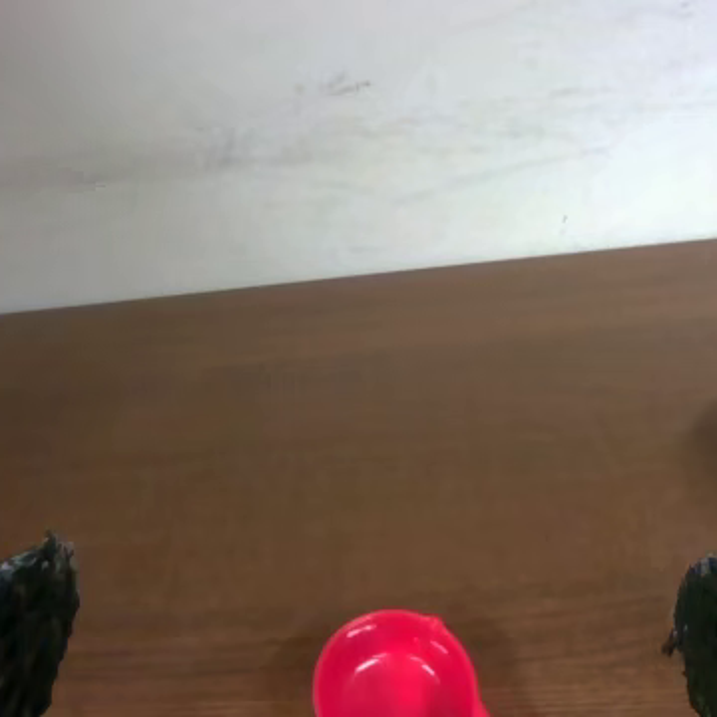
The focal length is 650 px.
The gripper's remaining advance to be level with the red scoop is 10.0 cm.
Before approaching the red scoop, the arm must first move 0.3 cm to the right and 14.4 cm down.
